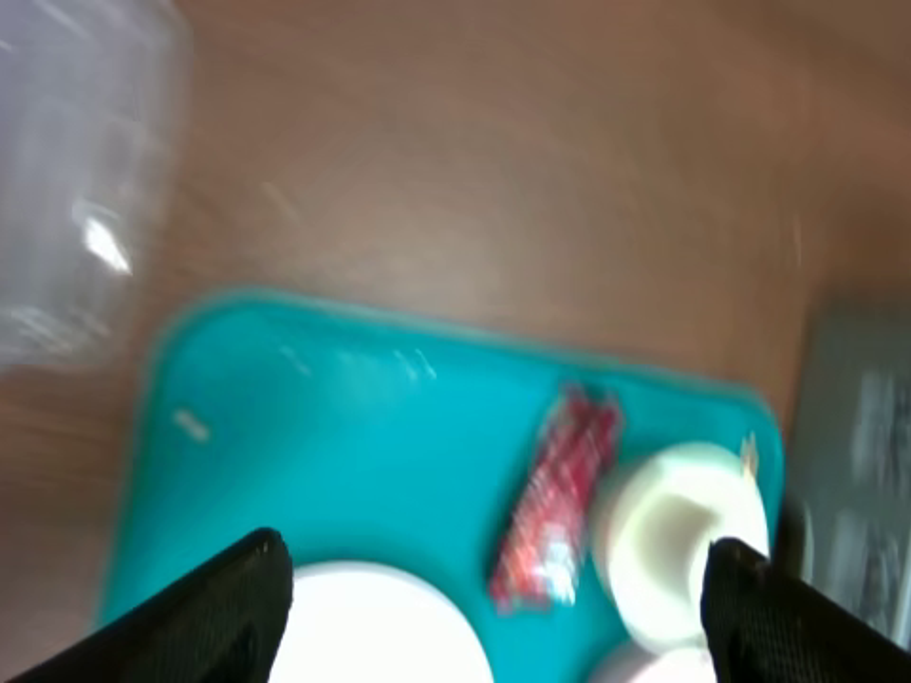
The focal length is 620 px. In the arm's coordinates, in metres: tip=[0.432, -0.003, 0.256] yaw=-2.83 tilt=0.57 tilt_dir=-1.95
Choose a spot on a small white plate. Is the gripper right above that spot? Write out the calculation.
Small white plate: at (376, 628)
Going straight down, the gripper lands at: (317, 389)
Gap right in the image ≈ 0.033 m
Gap up in the image ≈ -0.137 m
Image right, in the arm's axes = (cos(yaw), sin(yaw)) = (cos(-2.83), sin(-2.83)) = (-0.952, -0.307)
Image up, in the arm's axes = (-sin(yaw), cos(yaw)) = (0.307, -0.952)
Move = gap right × image right + gap up × image up = 0.033 × (-0.952, -0.307) + (-0.137) × (0.307, -0.952) = (-0.073, 0.120) m
New position = tip + move = (0.432, -0.003) + (-0.073, 0.120) = (0.359, 0.117) m
Distance to move = √((-0.073)² + 0.120²) = 0.140 m
Lined up (within 0.02 m)? 0.140 ≥ 0.02, so no
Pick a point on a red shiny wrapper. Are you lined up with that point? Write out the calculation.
Red shiny wrapper: at (532, 581)
Going straight down, the gripper lands at: (317, 389)
Gap right in the image ≈ 0.125 m
Gap up in the image ≈ -0.119 m
Image right, in the arm's axes = (cos(yaw), sin(yaw)) = (cos(-2.83), sin(-2.83)) = (-0.952, -0.307)
Image up, in the arm's axes = (-sin(yaw), cos(yaw)) = (0.307, -0.952)
Move = gap right × image right + gap up × image up = 0.125 × (-0.952, -0.307) + (-0.119) × (0.307, -0.952) = (-0.156, 0.075) m
New position = tip + move = (0.432, -0.003) + (-0.156, 0.075) = (0.276, 0.072) m
Distance to move = √((-0.156)² + 0.075²) = 0.173 m
Lined up (within 0.02 m)? 0.173 ≥ 0.02, so no
